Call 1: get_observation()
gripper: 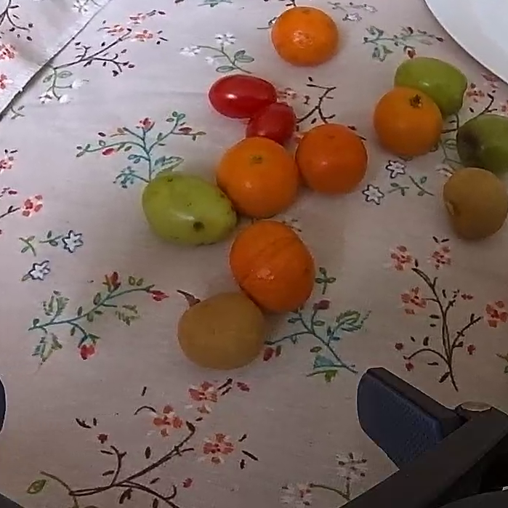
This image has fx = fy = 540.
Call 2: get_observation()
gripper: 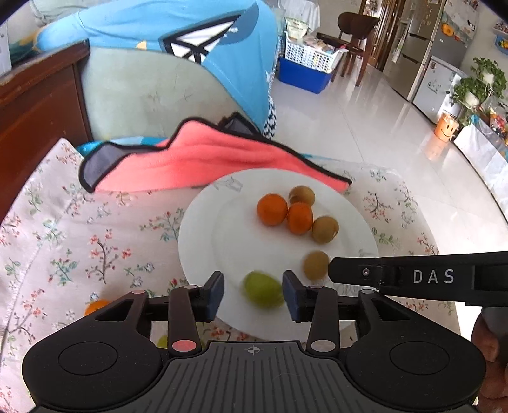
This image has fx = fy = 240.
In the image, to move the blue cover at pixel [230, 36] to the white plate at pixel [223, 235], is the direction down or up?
down
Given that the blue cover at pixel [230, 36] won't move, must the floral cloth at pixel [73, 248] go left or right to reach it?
right
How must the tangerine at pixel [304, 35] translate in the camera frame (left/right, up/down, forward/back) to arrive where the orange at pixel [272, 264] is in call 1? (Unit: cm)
3.0 centimeters left, 11.0 centimeters down and 6.7 centimeters back
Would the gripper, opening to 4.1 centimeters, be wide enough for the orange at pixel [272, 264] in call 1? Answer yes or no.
yes
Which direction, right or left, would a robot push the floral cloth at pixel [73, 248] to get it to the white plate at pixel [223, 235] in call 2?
right
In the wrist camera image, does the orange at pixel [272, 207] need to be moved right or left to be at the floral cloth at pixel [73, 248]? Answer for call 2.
left
